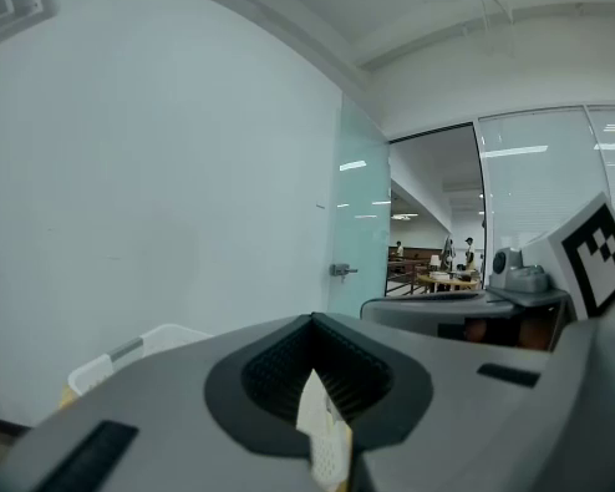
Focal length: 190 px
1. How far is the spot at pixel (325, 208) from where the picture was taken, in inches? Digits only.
50
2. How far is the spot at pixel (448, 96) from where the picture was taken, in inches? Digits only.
51
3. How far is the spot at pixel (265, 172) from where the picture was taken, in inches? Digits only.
37
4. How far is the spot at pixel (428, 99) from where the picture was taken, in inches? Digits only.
56
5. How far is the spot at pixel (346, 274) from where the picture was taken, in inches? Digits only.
50
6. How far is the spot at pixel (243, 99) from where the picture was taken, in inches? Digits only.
31
